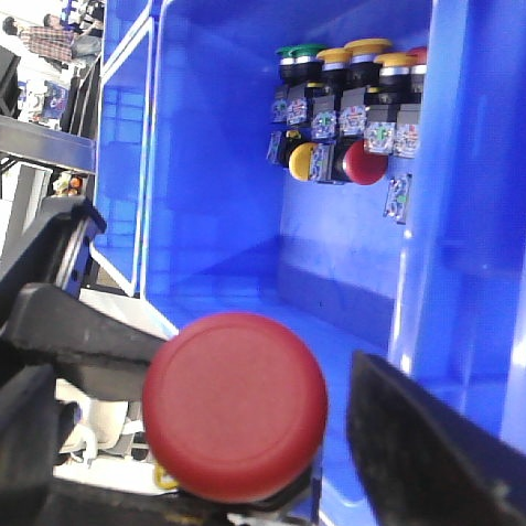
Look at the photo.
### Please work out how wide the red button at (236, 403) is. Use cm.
roughly 3.1 centimetres

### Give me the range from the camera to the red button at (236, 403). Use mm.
roughly 90 millimetres

